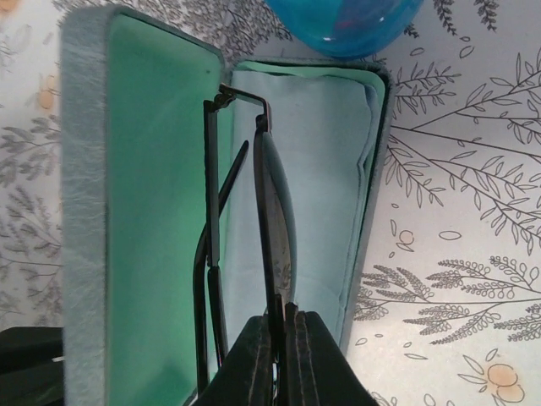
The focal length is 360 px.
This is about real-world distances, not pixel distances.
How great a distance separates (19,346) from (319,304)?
0.499 ft

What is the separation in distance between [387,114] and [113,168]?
0.10 m

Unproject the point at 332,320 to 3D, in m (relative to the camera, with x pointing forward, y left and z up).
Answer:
(0.168, -0.029, -0.055)

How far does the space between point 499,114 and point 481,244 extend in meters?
0.05

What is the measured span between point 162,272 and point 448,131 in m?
0.12

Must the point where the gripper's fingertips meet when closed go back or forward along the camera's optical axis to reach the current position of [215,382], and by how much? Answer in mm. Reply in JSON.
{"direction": "back", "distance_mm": 35}

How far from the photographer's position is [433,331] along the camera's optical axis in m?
0.15

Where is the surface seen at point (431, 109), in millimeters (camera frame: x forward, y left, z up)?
(136, -61, 35)

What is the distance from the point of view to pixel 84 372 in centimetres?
11.6

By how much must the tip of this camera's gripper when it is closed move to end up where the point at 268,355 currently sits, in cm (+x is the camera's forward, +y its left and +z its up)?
(-1.9, 0.5, 0.3)

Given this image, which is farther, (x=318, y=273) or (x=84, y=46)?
(x=318, y=273)

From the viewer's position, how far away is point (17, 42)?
215mm

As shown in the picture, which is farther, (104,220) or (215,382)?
(104,220)

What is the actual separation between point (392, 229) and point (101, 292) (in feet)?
0.36

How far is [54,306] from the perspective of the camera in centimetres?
24.7

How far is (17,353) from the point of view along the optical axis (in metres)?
0.18

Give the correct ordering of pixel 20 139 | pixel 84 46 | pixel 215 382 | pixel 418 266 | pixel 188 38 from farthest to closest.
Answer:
pixel 20 139 → pixel 418 266 → pixel 188 38 → pixel 84 46 → pixel 215 382

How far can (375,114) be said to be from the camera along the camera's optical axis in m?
0.14

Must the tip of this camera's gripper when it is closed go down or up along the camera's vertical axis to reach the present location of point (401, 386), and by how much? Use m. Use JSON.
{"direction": "down", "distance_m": 0.048}

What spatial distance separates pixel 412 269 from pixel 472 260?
0.075 ft

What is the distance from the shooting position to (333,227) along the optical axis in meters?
0.16

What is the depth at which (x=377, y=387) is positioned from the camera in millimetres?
165

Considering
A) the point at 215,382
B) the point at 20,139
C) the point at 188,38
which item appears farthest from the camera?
the point at 20,139

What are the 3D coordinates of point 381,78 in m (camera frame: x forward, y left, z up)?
(0.141, -0.044, 0.049)

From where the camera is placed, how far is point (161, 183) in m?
0.13

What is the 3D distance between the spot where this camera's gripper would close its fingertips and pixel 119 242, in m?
0.06

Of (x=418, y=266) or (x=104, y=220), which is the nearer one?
(x=104, y=220)
